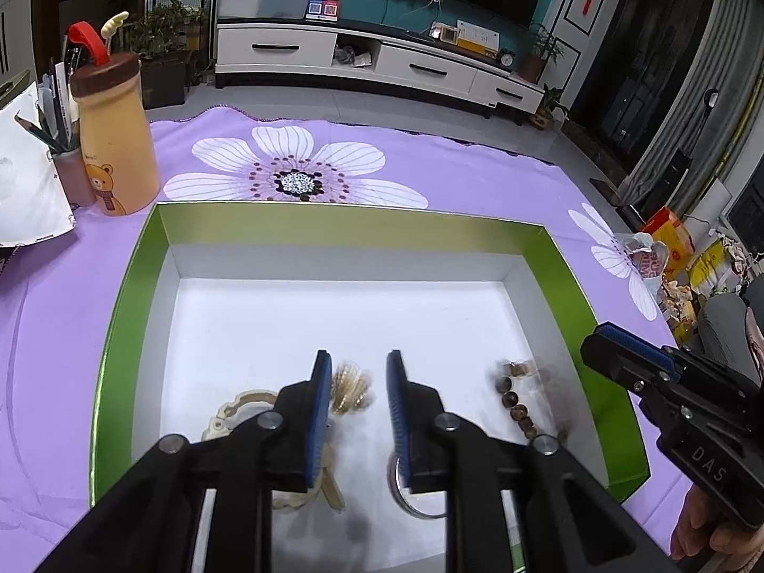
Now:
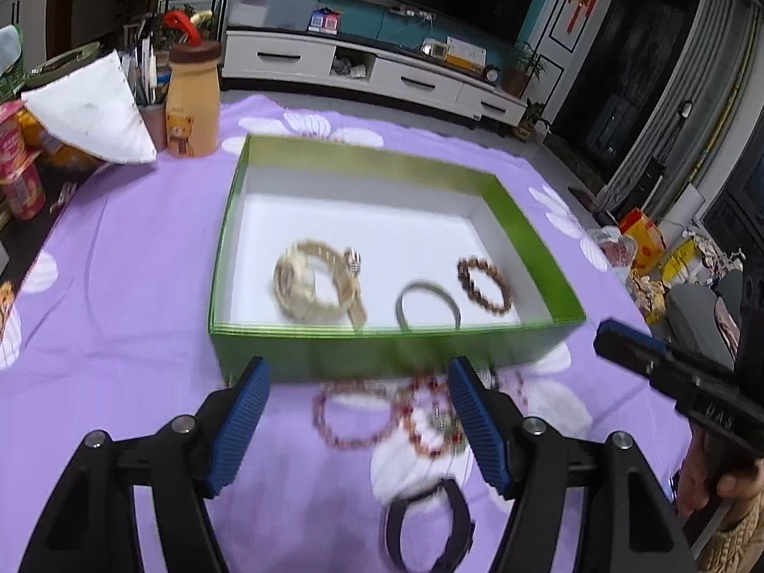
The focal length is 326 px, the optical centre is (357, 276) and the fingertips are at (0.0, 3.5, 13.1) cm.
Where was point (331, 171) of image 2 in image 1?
[292, 242]
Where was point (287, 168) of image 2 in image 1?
[227, 243]
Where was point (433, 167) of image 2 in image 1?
[451, 223]
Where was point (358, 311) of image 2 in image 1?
[332, 495]
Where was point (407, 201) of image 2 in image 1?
[414, 270]
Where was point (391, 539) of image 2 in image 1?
out of view
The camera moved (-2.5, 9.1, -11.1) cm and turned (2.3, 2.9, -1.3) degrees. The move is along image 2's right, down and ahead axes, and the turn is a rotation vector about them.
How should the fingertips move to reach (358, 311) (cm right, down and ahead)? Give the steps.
Same point in image 1: (332, 495)
Lens distortion: too large to triangulate
Estimated depth ≈ 25.0 cm
Right of the camera = (x − centre x) × depth ÷ focal length = (358 − 357) × 25.0 ÷ 326 = 0.1 cm
Down from the camera = (y − centre y) × depth ÷ focal length = (311 − 276) × 25.0 ÷ 326 = 2.7 cm
From the fingertips = (right, down, depth) − fingertips = (0.1, 2.7, 25.0) − (0.0, 3.5, 13.1) = (0.1, -0.8, 11.9) cm
Would the fingertips close on that exact spot? no
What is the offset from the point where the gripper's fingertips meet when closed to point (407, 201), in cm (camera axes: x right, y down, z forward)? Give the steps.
Same point in image 1: (414, 270)
Lens distortion: small
With the camera's turn undone = (414, 270) rotated by (-2.3, -2.9, 1.3) degrees = (397, 284)
Disparity in y = 284 − 201 = 83 px
Pixels from centre = 284 − 276 = 8 px
Depth = (focal length × move down − pixels from centre × move ahead) ÷ disparity = (326 × 9.1 − 8 × (-11.1)) ÷ 83 = (2966.6 − (-88.8)) ÷ 83 = 3055.4 ÷ 83 = 36.8 cm
Right of the camera ≈ 5.8 cm
Down from the camera ≈ -8.7 cm
From the fingertips = (right, down, depth) − fingertips = (5.8, -8.7, 36.8) − (0.0, 3.5, 13.1) = (5.8, -12.2, 23.7) cm
Would the fingertips close on that exact spot? no
